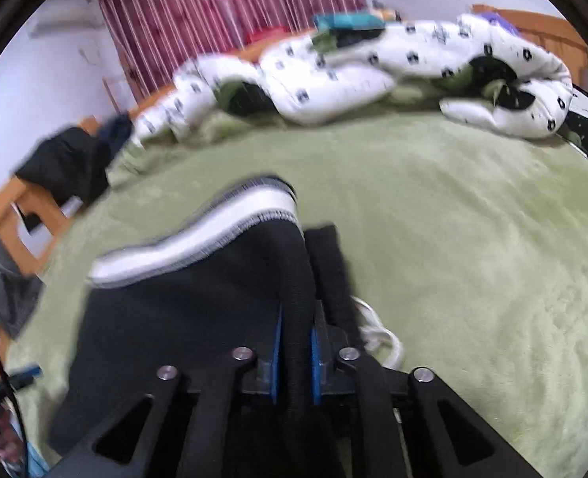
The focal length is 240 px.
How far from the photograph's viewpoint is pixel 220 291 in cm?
17.9

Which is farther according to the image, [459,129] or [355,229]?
[459,129]

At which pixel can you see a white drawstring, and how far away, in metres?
(382, 335), 0.144 metres

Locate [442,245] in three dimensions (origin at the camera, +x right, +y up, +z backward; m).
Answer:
(0.133, -0.006, -0.189)

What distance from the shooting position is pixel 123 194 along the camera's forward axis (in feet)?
2.22

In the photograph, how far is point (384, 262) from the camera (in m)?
0.20

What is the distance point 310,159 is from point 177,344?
1.089 feet

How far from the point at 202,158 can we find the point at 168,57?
202.8 cm

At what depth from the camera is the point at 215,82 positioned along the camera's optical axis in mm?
547

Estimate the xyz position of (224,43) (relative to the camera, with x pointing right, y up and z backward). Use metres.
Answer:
(-0.614, 1.730, -1.574)

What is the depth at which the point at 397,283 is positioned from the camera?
0.18 m

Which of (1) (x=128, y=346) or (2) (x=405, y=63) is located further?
(2) (x=405, y=63)

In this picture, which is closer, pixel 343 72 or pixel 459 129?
pixel 459 129

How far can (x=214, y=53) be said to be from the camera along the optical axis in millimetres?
1627

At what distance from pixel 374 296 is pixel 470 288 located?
0.08 metres

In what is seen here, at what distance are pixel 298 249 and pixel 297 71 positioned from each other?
1.802 ft

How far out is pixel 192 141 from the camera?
64.5 centimetres

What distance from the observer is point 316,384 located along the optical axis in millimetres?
68
